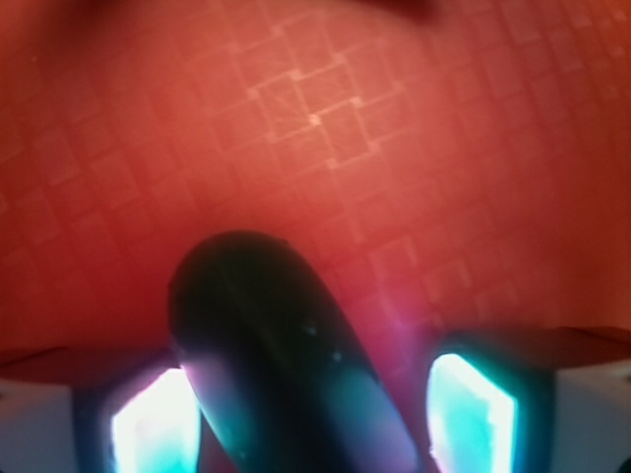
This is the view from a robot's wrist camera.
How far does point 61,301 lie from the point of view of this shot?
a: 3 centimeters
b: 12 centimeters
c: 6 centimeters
c: 6 centimeters
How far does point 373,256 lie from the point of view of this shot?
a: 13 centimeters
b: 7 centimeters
b: 7 centimeters
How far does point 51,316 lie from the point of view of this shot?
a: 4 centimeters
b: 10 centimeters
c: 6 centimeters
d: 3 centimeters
c: 6 centimeters
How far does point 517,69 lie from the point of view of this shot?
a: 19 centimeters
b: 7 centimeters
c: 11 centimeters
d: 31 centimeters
b: 7 centimeters
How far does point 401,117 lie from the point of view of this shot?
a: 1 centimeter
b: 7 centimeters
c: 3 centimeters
b: 7 centimeters
